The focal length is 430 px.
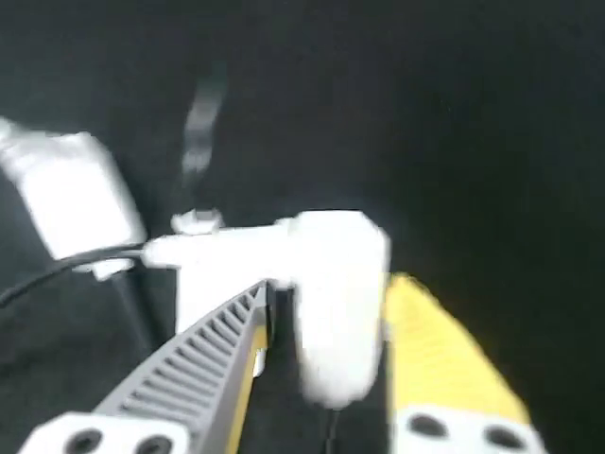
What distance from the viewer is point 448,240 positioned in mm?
177

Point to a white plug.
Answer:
[341,242]

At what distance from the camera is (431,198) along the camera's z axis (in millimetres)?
180

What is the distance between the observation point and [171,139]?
0.604 feet

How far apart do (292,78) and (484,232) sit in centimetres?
10.5

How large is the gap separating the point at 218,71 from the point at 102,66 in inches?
2.01

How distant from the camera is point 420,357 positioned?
0.093 metres

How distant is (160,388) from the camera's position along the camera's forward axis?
0.274 feet

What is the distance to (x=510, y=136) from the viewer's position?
18.6 centimetres

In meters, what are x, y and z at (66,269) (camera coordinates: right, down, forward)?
(-0.090, 0.019, 0.171)

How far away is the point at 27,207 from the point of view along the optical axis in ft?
0.580

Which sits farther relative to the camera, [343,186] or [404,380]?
[343,186]

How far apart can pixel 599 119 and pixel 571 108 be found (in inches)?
0.53

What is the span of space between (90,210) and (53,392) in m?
0.070

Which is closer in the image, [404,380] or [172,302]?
[404,380]

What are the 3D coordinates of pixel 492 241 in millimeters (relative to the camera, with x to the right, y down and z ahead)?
(82, 8, 177)

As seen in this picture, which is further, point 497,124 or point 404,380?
point 497,124

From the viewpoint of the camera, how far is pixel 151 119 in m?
0.186
